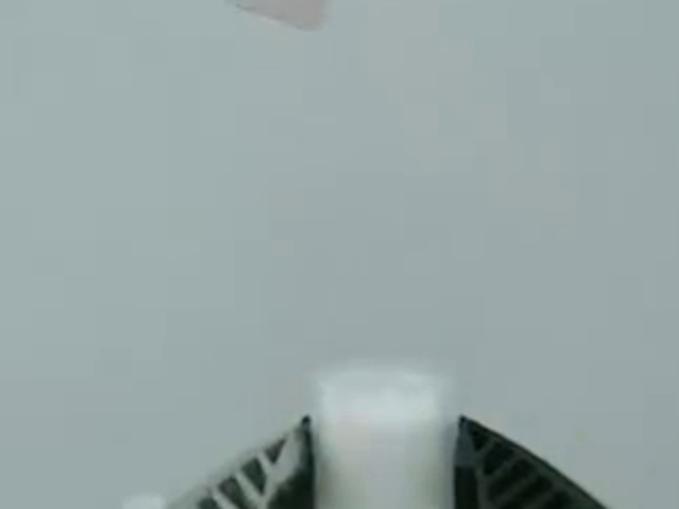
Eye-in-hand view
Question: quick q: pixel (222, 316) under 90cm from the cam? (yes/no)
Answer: Yes

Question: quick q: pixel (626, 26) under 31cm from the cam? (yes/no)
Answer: No

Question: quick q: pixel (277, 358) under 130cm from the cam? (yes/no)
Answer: Yes

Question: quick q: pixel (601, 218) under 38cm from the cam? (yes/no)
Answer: No

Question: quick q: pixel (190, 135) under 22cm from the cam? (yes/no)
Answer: No

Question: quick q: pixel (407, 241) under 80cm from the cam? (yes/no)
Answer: Yes

